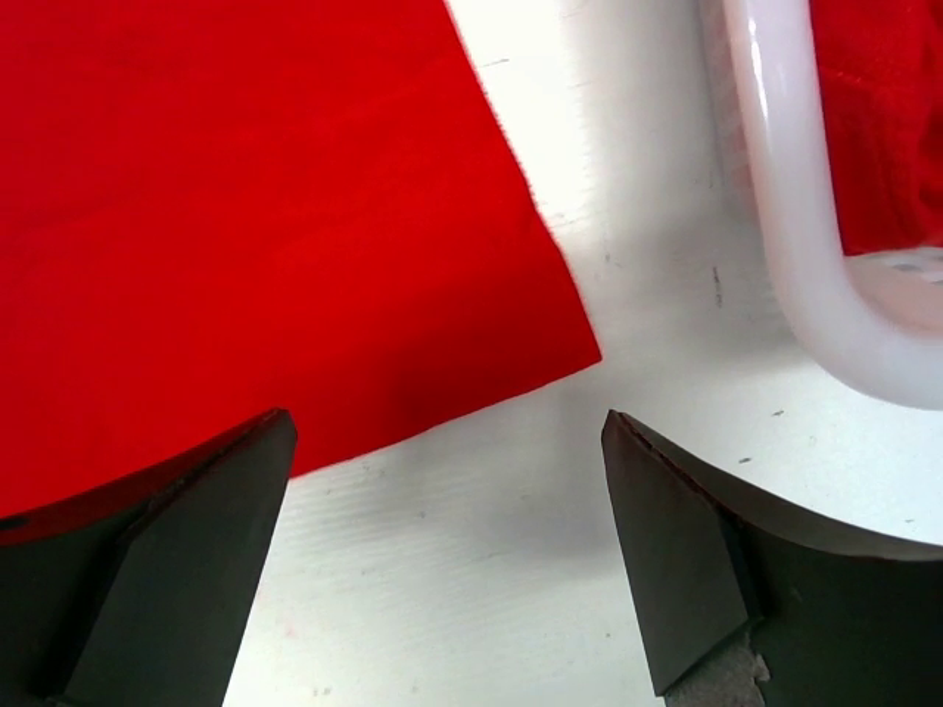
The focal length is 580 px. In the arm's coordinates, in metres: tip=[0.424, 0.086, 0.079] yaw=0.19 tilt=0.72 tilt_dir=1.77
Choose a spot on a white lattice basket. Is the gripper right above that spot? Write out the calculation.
White lattice basket: pixel (865, 312)
Going straight down, the gripper lands at: (456, 376)
Offset right in the picture ≈ 0.083 m
Offset up in the picture ≈ 0.034 m
Picture right, in the arm's axes = (cos(yaw), sin(yaw)) = (cos(0.19), sin(0.19)) = (0.982, 0.189)
Picture up, in the arm's axes = (-sin(yaw), cos(yaw)) = (-0.189, 0.982)
Move = offset right × picture right + offset up × picture up = 0.083 × (0.982, 0.189) + 0.034 × (-0.189, 0.982) = (0.075, 0.049) m
New position = tip + move = (0.424, 0.086) + (0.075, 0.049) = (0.499, 0.135) m
Distance to move = √(0.075² + 0.049²) = 0.090 m
Lined up (within 0.02 m)? 0.090 ≥ 0.02, so no
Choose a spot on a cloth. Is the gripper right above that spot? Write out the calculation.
Cloth: pixel (267, 206)
Going straight down, the gripper lands at: (456, 376)
Offset right in the picture ≈ -0.067 m
Offset up in the picture ≈ 0.061 m
Picture right, in the arm's axes = (cos(yaw), sin(yaw)) = (cos(0.19), sin(0.19)) = (0.982, 0.189)
Picture up, in the arm's axes = (-sin(yaw), cos(yaw)) = (-0.189, 0.982)
Move = offset right × picture right + offset up × picture up = -0.067 × (0.982, 0.189) + 0.061 × (-0.189, 0.982) = (-0.077, 0.047) m
New position = tip + move = (0.424, 0.086) + (-0.077, 0.047) = (0.347, 0.133) m
Distance to move = √((-0.077)² + 0.047²) = 0.090 m
Lined up (within 0.02 m)? 0.090 ≥ 0.02, so no
